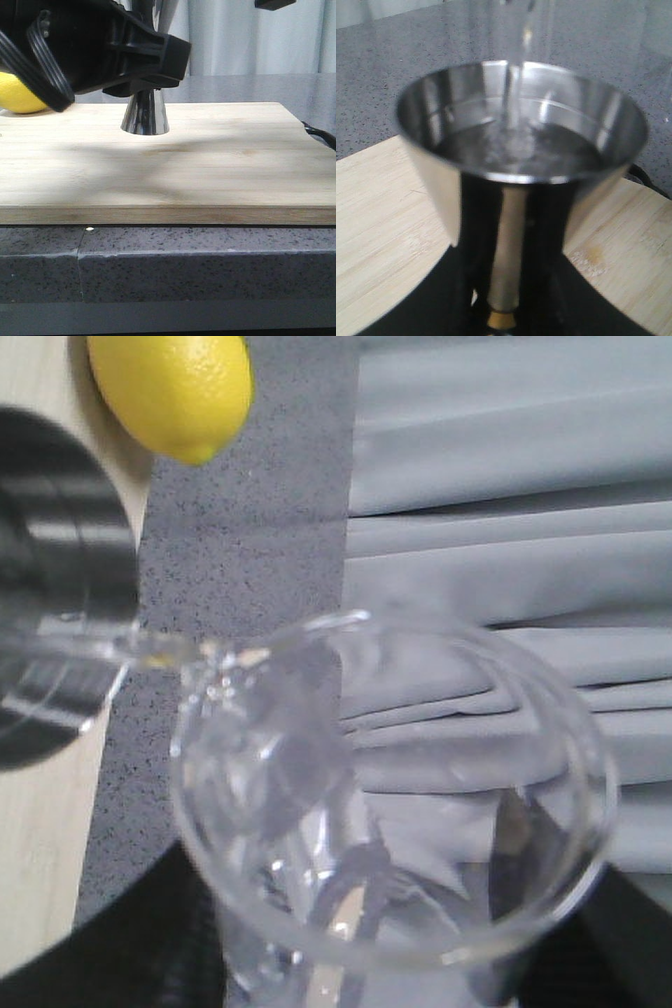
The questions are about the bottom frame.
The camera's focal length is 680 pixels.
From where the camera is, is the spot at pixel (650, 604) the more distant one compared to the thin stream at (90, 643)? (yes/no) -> yes
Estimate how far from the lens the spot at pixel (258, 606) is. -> about 50.2 centimetres
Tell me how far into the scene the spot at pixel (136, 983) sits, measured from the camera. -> about 6.8 centimetres
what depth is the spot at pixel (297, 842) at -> about 8.3 centimetres
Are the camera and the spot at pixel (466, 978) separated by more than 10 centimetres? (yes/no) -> no
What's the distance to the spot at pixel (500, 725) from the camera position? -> about 11.2 centimetres
